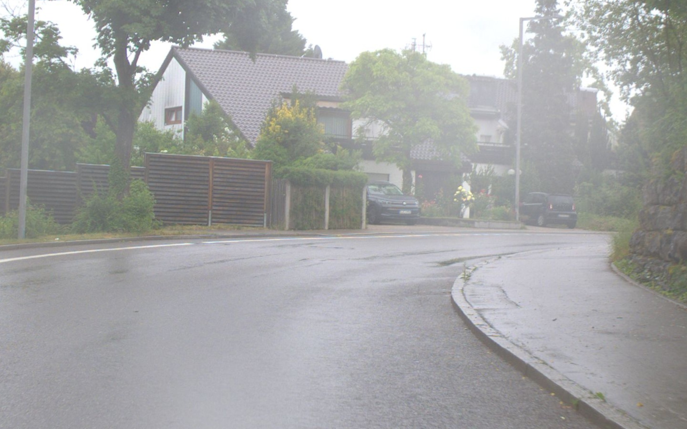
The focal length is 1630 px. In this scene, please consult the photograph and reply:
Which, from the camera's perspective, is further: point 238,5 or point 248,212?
point 248,212

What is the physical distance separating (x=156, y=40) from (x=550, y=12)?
38164 millimetres

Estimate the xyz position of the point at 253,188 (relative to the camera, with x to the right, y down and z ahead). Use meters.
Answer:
(-2.71, -0.78, 49.13)

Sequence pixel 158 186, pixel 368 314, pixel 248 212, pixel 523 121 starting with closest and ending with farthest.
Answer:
pixel 368 314 < pixel 158 186 < pixel 248 212 < pixel 523 121

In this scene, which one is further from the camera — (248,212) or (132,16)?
(248,212)

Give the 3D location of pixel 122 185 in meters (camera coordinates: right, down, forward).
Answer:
(-5.40, -0.71, 39.90)

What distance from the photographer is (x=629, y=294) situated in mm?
19447

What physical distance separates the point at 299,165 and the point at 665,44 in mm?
20293

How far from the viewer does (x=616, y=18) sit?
33355 millimetres

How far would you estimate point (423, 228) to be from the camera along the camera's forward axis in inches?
2154

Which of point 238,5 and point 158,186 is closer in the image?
point 238,5

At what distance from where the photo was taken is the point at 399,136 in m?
69.0

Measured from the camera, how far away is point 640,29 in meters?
33.1

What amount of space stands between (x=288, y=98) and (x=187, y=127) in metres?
11.7

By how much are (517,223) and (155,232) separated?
2615cm

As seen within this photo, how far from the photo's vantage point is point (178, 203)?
4766 centimetres

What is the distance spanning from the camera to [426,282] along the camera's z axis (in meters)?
23.6

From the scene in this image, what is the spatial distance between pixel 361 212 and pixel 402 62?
12.4 meters

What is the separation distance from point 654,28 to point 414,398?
23629 mm

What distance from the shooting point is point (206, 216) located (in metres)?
48.1

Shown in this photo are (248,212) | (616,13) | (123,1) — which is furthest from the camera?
(248,212)

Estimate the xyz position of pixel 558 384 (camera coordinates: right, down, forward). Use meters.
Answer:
(1.54, 1.21, 11.78)

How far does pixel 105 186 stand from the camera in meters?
46.3
